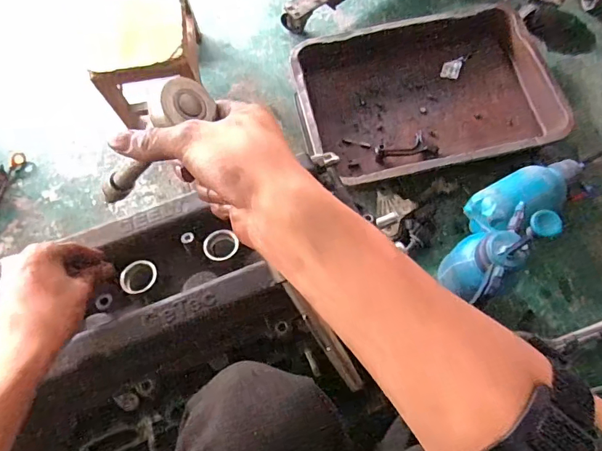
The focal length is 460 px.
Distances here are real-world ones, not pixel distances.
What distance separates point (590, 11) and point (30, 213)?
1.73 m

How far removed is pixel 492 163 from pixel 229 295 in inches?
36.30

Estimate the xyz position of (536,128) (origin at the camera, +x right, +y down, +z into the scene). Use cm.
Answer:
(65.6, -26.9, 123.6)

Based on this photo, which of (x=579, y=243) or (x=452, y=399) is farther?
(x=579, y=243)

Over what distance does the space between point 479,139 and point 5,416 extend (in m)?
1.20

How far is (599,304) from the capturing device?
1136 mm

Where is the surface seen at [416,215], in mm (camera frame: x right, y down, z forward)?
(285, -25, 1114)

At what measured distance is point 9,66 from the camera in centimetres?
150.7

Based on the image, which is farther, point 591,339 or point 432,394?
point 591,339

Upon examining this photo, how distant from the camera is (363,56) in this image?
122.9 centimetres

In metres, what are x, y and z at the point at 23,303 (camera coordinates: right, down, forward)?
(-0.216, 0.060, 0.365)

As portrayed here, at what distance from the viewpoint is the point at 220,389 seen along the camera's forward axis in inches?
13.38

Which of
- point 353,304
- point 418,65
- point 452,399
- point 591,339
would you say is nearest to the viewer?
point 452,399

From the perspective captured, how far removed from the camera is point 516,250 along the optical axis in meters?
0.78

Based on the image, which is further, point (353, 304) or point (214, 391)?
point (214, 391)

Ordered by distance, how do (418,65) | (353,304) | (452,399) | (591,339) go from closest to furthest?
(452,399) < (353,304) < (591,339) < (418,65)

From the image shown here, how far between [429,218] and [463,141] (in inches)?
10.43

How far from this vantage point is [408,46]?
1.24 meters

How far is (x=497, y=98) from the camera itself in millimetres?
1283

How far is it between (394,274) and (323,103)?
1081 millimetres

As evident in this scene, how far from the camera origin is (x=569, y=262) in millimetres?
1125

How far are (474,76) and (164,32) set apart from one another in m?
0.85

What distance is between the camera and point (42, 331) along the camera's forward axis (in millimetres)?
355
